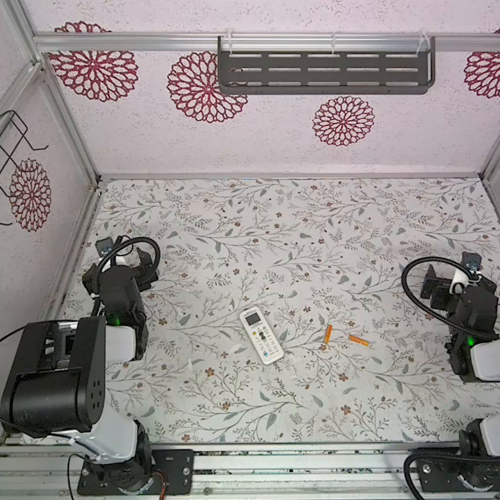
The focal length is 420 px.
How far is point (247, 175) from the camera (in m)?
1.259
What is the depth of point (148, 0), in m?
0.893
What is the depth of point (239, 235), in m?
1.108
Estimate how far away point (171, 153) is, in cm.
121.2
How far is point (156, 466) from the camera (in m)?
0.755
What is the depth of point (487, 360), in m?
0.658
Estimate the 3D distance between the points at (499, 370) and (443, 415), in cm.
24.9
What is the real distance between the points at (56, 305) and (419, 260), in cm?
83.4
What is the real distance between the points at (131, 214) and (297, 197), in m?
0.463
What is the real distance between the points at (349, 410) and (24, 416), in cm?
59.0
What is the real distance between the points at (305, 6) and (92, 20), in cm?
47.2
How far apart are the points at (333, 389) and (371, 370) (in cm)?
9.2
